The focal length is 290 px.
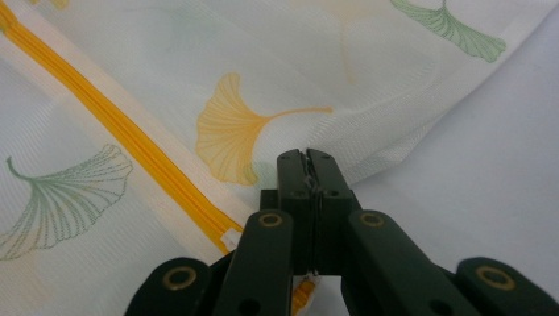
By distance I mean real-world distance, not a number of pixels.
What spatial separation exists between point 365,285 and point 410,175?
0.059 metres

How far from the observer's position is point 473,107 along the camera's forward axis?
131 millimetres

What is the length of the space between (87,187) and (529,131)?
0.202 meters

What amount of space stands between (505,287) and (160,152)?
0.435 feet

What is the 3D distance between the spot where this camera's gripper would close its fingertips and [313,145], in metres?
0.013

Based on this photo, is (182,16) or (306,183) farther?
(182,16)

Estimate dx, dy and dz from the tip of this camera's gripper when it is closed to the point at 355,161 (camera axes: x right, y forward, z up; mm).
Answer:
(20, -3, 5)

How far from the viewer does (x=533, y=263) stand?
10.6 centimetres

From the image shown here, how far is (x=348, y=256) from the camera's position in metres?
0.070

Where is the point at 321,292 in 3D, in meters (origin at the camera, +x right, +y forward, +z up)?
(0.014, 0.093, -0.044)

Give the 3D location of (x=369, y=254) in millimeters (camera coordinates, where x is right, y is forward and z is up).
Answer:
(18, 58, -20)

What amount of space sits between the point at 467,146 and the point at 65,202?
0.181 m

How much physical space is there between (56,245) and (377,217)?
0.132 m

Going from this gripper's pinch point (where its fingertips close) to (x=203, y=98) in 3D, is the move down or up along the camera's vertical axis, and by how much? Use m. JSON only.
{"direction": "up", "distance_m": 0.037}

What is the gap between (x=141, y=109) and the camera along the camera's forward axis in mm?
146

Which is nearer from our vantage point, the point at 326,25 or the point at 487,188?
the point at 487,188

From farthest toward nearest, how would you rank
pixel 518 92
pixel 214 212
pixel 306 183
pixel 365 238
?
pixel 518 92
pixel 214 212
pixel 306 183
pixel 365 238

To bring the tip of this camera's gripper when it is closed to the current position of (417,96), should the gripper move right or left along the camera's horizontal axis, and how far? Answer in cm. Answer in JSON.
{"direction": "right", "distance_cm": 5.2}

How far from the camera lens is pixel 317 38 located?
0.155 meters

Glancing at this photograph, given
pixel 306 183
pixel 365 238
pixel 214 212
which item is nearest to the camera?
pixel 365 238

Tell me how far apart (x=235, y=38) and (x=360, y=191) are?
0.352 ft

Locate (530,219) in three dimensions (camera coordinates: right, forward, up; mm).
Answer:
(100, 113, -24)

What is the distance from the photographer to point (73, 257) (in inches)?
4.69

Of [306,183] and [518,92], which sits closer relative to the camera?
[306,183]

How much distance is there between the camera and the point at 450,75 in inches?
5.59

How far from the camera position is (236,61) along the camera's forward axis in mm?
153

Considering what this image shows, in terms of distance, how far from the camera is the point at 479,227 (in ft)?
0.370
